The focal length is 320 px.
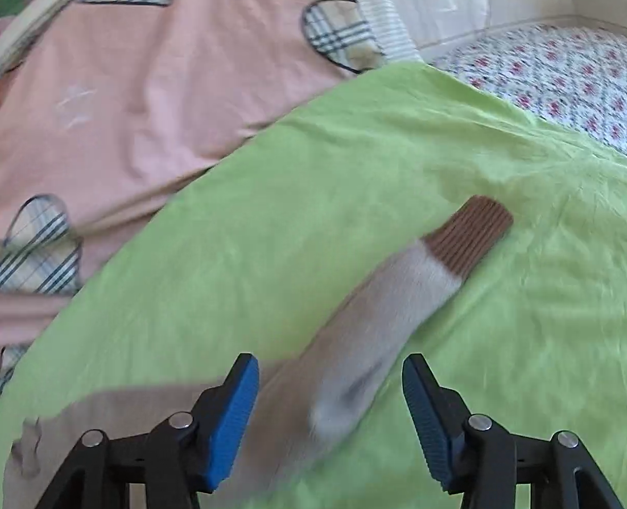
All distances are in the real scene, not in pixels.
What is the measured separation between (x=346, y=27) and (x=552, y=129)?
0.979 feet

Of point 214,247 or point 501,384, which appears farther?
point 214,247

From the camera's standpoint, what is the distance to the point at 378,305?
156 millimetres

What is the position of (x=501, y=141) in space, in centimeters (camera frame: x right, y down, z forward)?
(17.0, -10.8, 24.1)

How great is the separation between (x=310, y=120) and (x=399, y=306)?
0.27m

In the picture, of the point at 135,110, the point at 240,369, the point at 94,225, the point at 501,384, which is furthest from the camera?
the point at 94,225

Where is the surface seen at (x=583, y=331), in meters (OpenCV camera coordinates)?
(0.150, 0.040, 0.125)

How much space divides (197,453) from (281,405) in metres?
0.09

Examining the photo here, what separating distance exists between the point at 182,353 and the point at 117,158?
0.27 m

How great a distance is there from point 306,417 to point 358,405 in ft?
0.09

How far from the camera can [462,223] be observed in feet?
0.61

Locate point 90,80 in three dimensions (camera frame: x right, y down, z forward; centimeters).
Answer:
(-29.8, -23.9, 29.7)

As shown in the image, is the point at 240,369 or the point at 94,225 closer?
the point at 240,369

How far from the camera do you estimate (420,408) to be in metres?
0.09

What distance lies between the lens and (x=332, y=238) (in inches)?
9.85

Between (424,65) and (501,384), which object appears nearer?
(501,384)

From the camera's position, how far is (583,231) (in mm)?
159

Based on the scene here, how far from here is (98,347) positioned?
11.59 inches

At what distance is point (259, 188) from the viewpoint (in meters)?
0.33

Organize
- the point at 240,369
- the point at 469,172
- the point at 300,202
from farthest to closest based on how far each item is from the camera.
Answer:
the point at 300,202 > the point at 469,172 > the point at 240,369

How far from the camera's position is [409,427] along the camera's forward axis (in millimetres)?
141

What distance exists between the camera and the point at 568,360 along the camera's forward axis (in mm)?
122

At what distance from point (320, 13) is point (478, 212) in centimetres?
35.6
